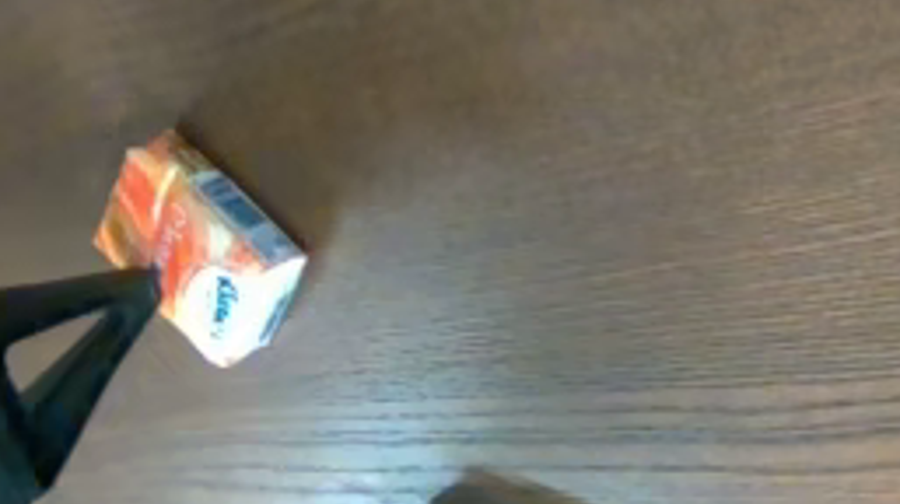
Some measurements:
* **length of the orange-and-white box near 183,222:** 8.1 centimeters
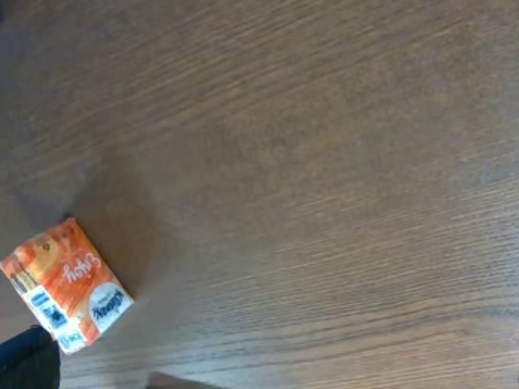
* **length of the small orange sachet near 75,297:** 7.4 centimeters
